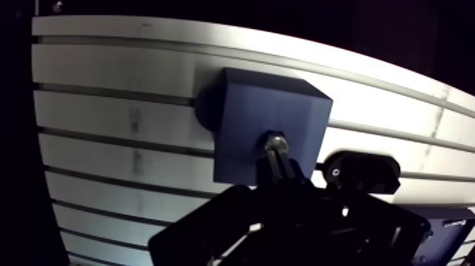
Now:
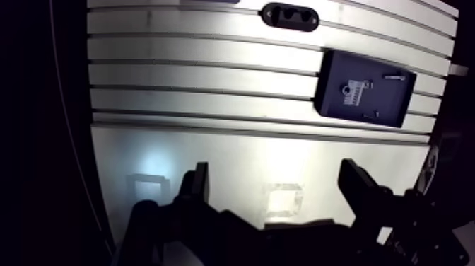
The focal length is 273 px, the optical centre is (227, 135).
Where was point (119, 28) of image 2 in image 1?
[89, 168]
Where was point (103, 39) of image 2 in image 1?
[68, 178]
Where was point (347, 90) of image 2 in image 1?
hidden
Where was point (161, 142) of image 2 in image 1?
out of view
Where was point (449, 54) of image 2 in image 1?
out of view
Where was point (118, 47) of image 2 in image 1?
[91, 193]
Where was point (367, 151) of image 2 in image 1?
out of view
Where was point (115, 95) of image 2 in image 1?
[95, 246]
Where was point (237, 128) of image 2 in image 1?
out of view
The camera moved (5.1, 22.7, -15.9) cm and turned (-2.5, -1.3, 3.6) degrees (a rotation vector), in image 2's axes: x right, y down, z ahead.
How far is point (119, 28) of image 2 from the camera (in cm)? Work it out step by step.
Match in image 1: (89, 168)
Lens distortion: too large to triangulate
Depth ≈ 43.6 cm
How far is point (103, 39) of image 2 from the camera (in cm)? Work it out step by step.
Match in image 1: (68, 178)
Lens distortion: too large to triangulate
Depth ≈ 44.3 cm
